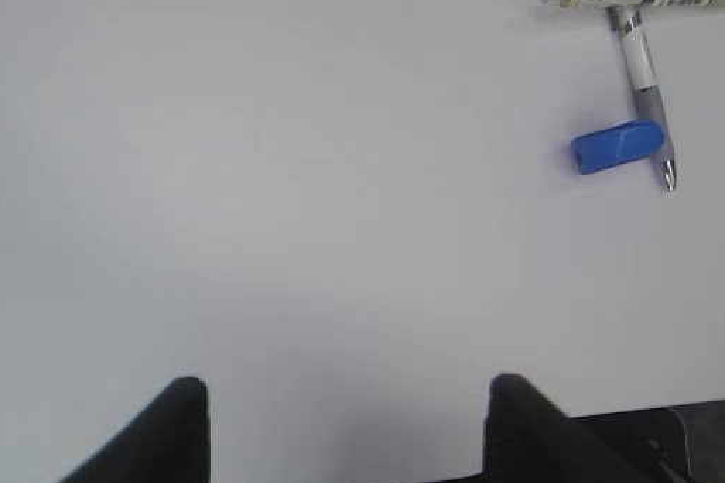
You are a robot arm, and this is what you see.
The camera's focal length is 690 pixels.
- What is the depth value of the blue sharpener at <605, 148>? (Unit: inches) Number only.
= 13
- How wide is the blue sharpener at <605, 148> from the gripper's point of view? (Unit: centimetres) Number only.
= 2
